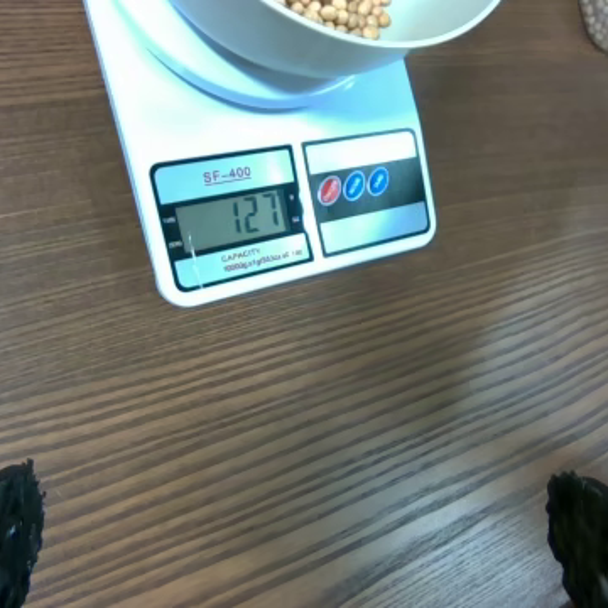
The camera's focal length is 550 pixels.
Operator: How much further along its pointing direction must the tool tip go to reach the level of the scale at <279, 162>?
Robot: approximately 18.5 centimetres
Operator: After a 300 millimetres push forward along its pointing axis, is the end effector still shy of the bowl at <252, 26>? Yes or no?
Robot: no
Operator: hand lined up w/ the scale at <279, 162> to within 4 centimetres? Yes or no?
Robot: yes
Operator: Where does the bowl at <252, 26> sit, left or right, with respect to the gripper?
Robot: left
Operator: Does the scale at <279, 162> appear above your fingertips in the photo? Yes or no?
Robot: yes
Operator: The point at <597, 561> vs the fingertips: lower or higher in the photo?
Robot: lower
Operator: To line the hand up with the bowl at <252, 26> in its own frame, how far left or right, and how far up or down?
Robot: 1.9 centimetres left, 7.6 centimetres up
